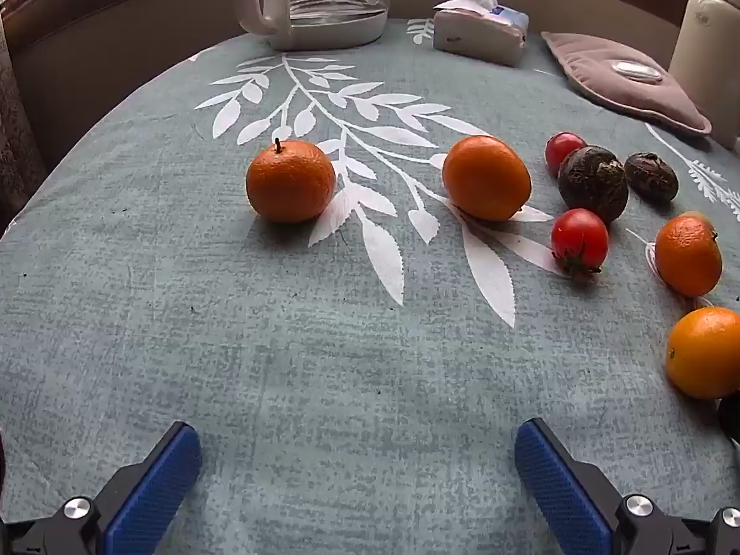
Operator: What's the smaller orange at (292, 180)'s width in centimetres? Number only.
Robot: 3.8
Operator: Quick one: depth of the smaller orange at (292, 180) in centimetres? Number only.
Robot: 15.1
